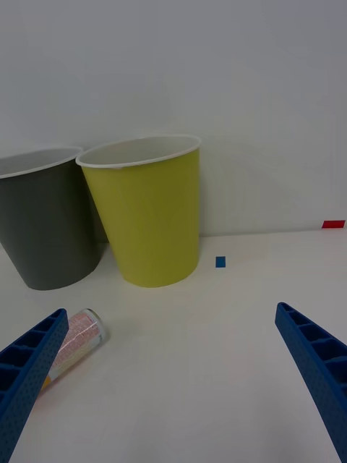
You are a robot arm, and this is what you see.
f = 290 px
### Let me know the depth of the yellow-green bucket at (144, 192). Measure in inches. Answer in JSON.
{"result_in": 15.9}

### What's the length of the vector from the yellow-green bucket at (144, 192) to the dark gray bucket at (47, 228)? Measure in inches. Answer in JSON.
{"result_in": 7.4}

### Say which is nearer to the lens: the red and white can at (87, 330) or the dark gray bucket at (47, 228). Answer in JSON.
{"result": "red and white can"}

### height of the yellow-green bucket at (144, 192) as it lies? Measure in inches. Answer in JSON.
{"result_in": 9.0}

